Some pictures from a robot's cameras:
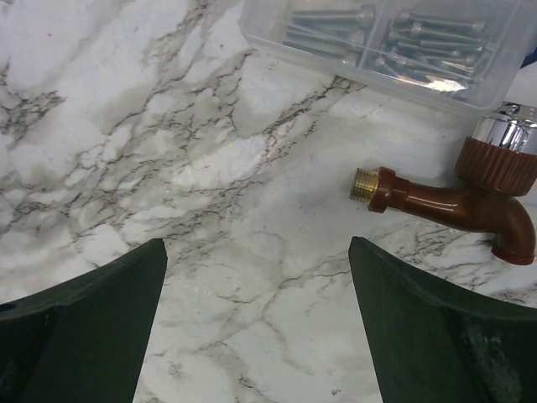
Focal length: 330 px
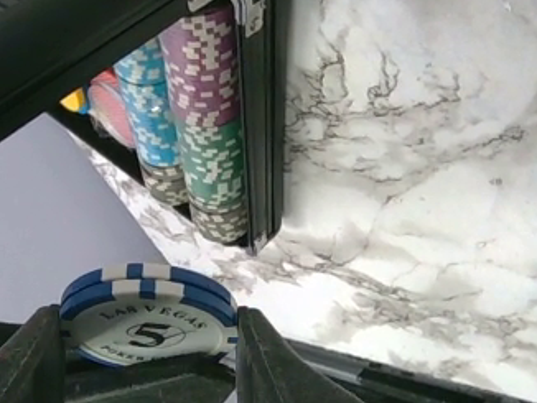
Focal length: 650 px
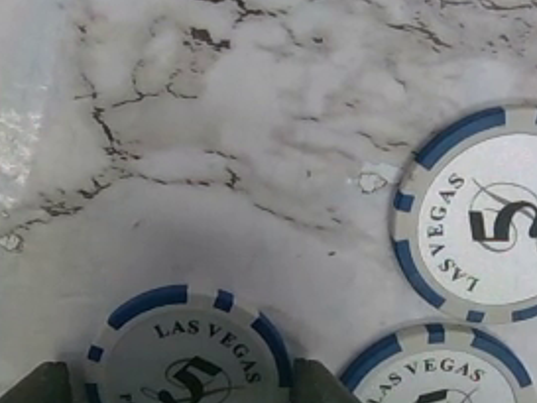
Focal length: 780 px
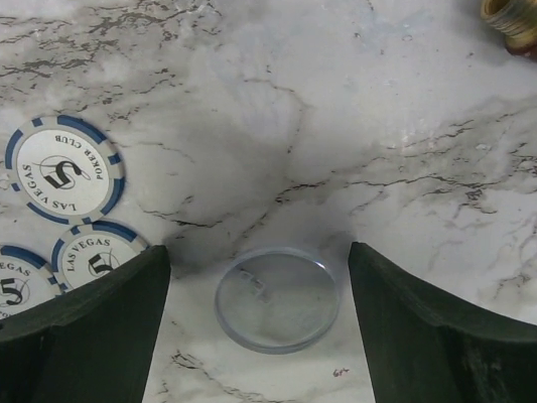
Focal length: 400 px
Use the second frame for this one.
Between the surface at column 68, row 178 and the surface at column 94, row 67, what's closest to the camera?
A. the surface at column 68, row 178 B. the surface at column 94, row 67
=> B
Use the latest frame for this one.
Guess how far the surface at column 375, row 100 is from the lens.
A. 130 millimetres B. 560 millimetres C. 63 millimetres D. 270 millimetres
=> A
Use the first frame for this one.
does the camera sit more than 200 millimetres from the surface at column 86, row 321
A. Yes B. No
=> B
